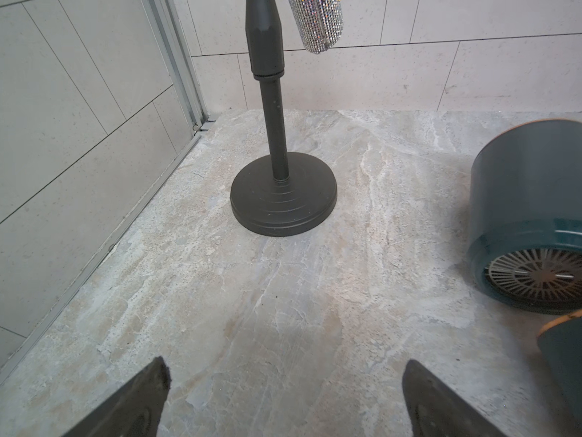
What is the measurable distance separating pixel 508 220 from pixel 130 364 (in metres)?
0.26

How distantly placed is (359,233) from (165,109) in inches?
12.92

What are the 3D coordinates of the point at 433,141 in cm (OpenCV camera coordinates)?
(16.2, -8.1, 28.6)

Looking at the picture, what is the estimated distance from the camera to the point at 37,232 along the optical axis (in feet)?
0.76

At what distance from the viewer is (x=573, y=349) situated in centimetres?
11.6

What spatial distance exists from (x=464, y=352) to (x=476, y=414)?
0.11 m

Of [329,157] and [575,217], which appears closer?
[575,217]

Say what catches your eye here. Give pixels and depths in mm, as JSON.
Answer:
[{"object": "round-based microphone stand", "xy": [283, 204], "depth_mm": 229}]

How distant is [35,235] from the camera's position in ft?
0.75

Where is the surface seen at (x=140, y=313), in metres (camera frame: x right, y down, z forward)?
(-0.116, 0.069, 0.183)

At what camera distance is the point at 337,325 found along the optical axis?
6.44 inches

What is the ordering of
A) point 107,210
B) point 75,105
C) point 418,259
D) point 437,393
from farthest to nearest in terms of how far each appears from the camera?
point 107,210
point 75,105
point 418,259
point 437,393

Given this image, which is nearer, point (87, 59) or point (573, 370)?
point (573, 370)

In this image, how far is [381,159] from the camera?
0.27m

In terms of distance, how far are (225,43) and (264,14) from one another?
26.5 cm

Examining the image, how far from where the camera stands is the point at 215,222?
0.24 meters

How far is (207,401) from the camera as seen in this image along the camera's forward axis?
0.14 meters

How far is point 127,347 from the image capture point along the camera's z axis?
16.7 cm
